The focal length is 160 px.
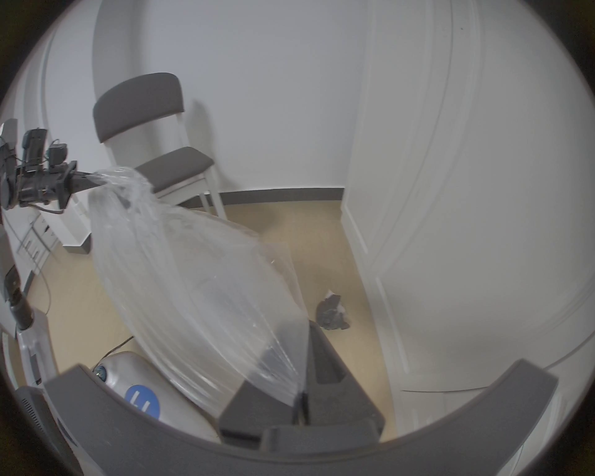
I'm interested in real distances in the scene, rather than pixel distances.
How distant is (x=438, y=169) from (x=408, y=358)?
0.43 metres

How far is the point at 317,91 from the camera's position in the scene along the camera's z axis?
568mm

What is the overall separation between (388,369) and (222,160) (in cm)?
117.2

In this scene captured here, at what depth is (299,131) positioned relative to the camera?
710 millimetres

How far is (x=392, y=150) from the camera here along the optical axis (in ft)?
1.16

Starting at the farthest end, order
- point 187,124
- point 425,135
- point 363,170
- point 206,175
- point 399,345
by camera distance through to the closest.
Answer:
point 187,124 → point 363,170 → point 206,175 → point 399,345 → point 425,135

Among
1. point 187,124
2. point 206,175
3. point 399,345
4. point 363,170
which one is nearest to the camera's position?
point 399,345

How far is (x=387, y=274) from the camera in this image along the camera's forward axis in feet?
1.40

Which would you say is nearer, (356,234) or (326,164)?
(356,234)

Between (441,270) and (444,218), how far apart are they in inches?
3.77

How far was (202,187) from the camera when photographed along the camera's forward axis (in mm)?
435

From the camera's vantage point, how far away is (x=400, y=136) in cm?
31.1

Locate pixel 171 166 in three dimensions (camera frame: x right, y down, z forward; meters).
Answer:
(-0.386, -0.220, 0.388)

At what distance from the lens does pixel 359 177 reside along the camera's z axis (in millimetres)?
584

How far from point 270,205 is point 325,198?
0.36 metres

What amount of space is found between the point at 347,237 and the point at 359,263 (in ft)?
0.58

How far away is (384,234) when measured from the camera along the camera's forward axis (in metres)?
0.44

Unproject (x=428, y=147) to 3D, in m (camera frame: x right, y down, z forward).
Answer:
(0.259, -0.180, 0.233)

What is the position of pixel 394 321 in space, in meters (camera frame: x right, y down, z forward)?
(0.272, 0.231, 0.372)

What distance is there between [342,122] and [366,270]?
714mm

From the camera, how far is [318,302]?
573mm

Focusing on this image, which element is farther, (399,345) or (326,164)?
(326,164)
